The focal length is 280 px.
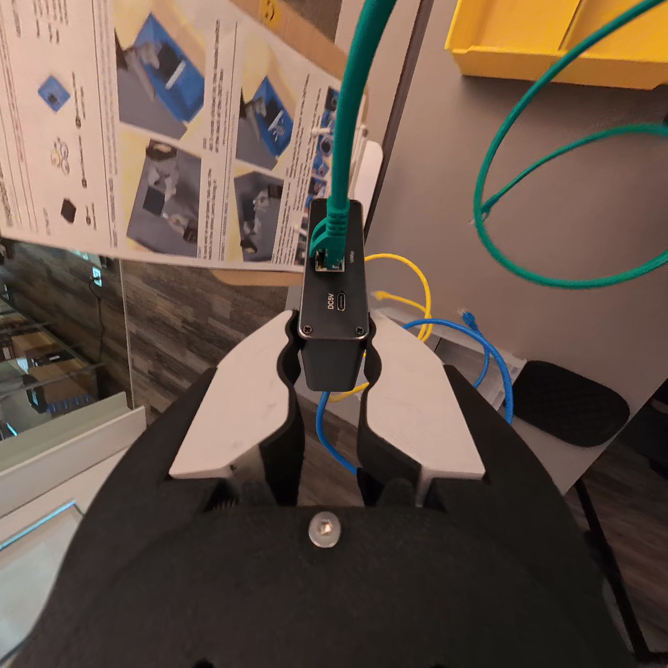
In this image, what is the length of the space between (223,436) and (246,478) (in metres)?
0.012

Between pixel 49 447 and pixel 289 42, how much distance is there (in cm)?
365.0

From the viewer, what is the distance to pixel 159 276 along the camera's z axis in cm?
222.1

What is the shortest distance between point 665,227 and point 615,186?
92mm

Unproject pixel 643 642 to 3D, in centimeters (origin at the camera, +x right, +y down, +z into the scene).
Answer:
(63.9, 63.8, 57.9)

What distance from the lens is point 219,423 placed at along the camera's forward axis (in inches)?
2.92

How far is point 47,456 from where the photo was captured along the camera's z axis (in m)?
2.311

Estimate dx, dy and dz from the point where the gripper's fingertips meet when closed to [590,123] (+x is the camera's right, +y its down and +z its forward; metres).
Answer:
(0.391, -0.312, 0.283)

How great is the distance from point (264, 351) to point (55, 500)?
11.708 feet

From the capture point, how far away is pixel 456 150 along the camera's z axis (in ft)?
1.681

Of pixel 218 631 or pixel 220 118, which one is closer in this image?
pixel 218 631

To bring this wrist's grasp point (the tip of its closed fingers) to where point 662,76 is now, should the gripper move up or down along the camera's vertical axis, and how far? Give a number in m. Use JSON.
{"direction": "up", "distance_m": 0.314}

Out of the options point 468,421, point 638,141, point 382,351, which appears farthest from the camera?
point 638,141

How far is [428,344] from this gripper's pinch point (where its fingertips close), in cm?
52.4

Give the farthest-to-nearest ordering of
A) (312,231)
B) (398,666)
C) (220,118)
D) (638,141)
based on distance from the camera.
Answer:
(638,141)
(220,118)
(312,231)
(398,666)

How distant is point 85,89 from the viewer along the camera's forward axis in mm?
278

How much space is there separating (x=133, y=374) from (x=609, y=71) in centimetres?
355.2

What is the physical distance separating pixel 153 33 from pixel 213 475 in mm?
419

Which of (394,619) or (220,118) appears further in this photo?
(220,118)

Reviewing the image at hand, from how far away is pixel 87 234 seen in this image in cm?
33.0

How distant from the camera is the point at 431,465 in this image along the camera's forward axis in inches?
2.51

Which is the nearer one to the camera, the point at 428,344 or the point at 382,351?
the point at 382,351

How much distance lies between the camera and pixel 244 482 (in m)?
0.064

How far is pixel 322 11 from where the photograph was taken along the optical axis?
1180mm

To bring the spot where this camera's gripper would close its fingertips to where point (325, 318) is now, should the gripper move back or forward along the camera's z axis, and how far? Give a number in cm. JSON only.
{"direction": "back", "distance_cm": 3.1}

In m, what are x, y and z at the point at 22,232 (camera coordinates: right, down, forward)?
(-0.353, -0.115, 0.318)

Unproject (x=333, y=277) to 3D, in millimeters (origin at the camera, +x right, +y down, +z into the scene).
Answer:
(0, -25, 124)
